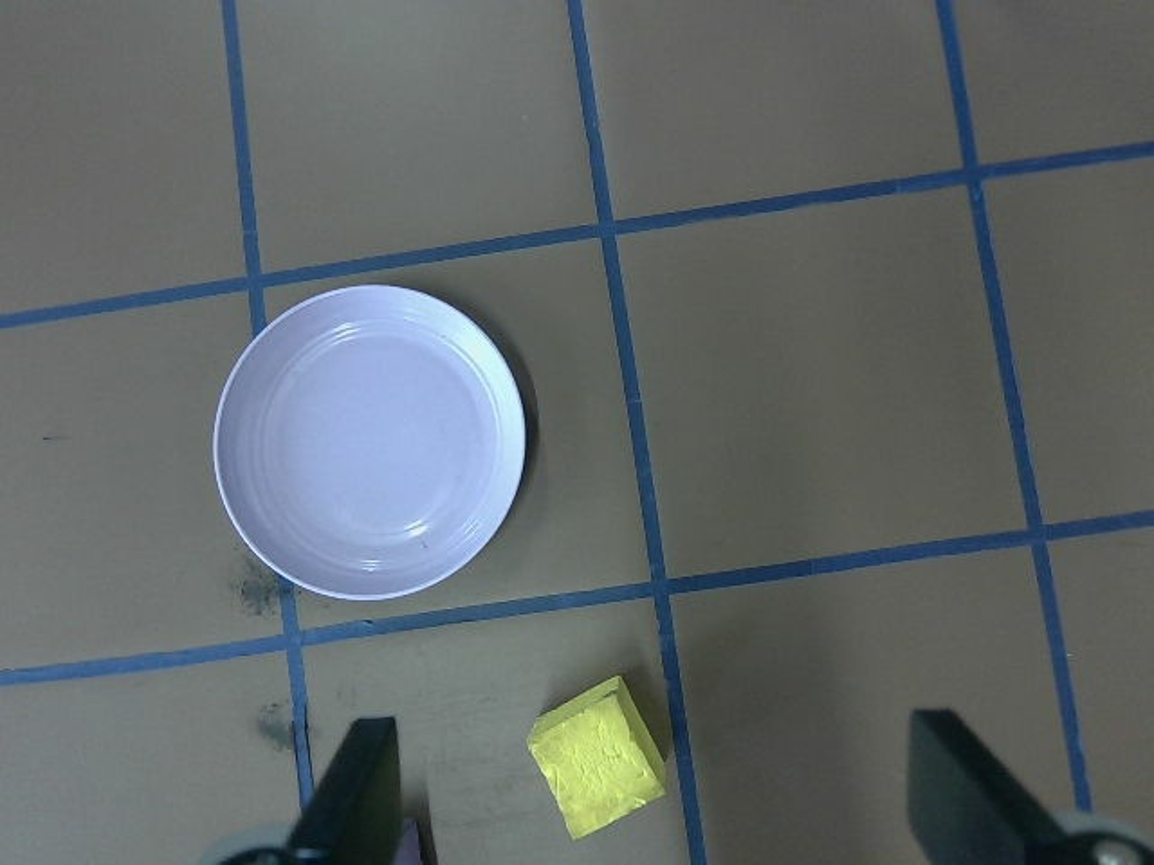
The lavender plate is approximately 19.8 cm in width.
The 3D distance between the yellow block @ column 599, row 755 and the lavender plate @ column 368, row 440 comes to 24.5 cm.
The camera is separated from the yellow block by 46.9 cm.
